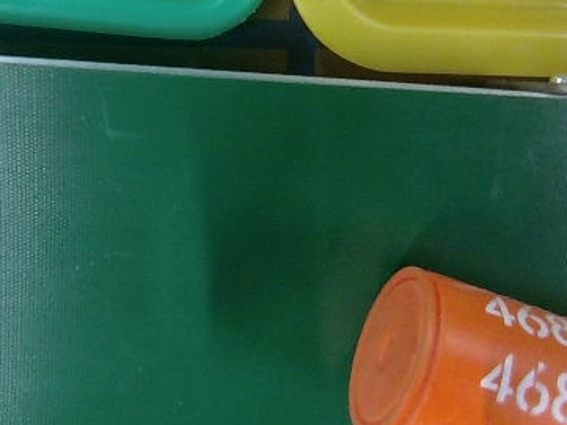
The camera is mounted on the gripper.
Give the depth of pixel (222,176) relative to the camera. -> 197 millimetres
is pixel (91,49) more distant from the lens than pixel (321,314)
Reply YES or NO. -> YES
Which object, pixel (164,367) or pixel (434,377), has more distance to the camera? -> pixel (164,367)
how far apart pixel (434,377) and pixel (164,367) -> 76 millimetres
